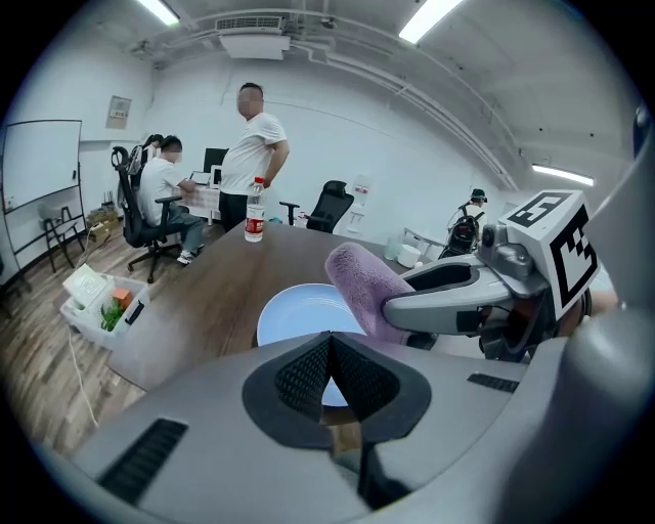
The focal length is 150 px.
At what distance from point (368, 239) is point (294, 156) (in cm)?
204.6

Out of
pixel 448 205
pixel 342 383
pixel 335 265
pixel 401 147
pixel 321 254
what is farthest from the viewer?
pixel 448 205

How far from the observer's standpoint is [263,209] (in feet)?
1.71

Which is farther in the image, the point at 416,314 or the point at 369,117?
the point at 369,117

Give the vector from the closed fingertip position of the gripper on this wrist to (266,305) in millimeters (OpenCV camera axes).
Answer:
(-123, 34, 160)

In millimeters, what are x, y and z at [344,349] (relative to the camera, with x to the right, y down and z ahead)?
(10, 57, 88)

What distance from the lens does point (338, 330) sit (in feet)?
0.97

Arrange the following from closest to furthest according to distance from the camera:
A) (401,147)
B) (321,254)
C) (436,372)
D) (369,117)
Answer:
(436,372) → (321,254) → (369,117) → (401,147)

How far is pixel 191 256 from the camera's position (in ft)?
4.91

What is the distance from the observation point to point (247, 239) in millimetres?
547

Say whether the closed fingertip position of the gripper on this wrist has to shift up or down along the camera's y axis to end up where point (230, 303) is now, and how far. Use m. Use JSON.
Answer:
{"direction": "down", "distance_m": 0.040}

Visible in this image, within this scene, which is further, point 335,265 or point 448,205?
point 448,205

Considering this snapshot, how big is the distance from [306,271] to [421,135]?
374.0cm

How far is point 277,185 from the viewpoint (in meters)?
2.50

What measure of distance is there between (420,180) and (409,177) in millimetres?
253

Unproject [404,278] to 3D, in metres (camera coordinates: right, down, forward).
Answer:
(0.083, 0.022, 0.157)

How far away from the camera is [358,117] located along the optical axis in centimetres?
218.0

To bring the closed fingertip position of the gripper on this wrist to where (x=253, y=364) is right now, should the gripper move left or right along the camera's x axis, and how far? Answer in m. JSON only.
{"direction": "left", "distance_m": 0.042}

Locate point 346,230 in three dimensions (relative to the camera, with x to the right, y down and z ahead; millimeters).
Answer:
(334, -516, 2821)

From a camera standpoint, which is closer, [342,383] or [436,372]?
[436,372]

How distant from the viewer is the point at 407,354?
0.07m

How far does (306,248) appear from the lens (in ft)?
2.06

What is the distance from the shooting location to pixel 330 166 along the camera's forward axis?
8.114ft

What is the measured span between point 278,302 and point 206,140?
135.63 inches

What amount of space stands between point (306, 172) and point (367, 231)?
1.55 metres

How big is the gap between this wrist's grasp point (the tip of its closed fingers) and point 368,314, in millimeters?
34

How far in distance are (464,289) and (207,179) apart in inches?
101.66
